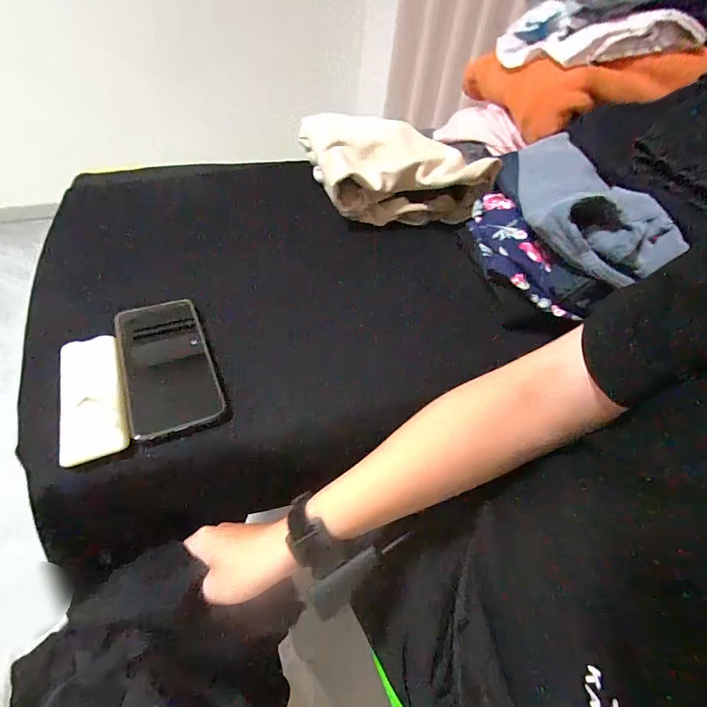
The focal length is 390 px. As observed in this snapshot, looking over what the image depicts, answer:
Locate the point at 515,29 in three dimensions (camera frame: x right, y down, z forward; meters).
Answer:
(0.251, -0.502, 0.599)

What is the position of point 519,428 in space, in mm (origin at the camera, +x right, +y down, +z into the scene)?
(133, 60, 310)

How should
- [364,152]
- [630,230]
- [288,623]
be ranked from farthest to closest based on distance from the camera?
[364,152], [288,623], [630,230]

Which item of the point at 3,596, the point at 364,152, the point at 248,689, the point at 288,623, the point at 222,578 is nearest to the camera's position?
the point at 222,578

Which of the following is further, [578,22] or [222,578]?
[578,22]

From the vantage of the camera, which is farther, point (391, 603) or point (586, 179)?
point (586, 179)

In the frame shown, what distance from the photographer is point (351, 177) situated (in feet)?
1.775

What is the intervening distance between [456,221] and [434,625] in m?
0.571

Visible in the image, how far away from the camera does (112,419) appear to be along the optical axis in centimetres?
31.0

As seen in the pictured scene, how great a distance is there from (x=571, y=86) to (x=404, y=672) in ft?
2.409

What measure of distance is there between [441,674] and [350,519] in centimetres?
16.7

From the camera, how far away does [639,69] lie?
50.9 centimetres

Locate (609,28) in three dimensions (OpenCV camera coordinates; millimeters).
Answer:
(334, -425, 505)

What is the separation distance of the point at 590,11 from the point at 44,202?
223.4 cm

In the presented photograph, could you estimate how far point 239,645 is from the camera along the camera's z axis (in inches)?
18.65

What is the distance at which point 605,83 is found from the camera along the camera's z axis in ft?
1.703

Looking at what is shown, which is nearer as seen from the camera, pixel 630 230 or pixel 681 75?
pixel 630 230

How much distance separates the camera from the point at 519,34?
58.1cm

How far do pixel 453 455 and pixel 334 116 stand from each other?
59.7 cm

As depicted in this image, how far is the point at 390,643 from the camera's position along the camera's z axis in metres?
0.404

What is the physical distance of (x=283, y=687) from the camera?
0.461 m

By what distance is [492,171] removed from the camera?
0.556 meters

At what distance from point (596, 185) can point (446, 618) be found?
0.497 m
